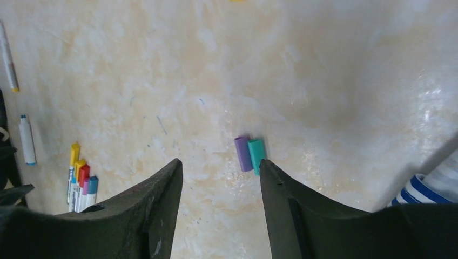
**Is the blue cap at pixel (93, 180) left or right of the gripper, and by how much, in millimetres?**
It's 210 millimetres to the left.

**How far am I from the yellow cap at pixel (75, 145), measured at the fingertips, in millimetres?**
Around 335 millimetres, I'd say.

**Given the gripper's current pointing direction, how far ahead of the fingertips is the blue cap at pixel (93, 180), in millimetres?**
97 millimetres ahead.

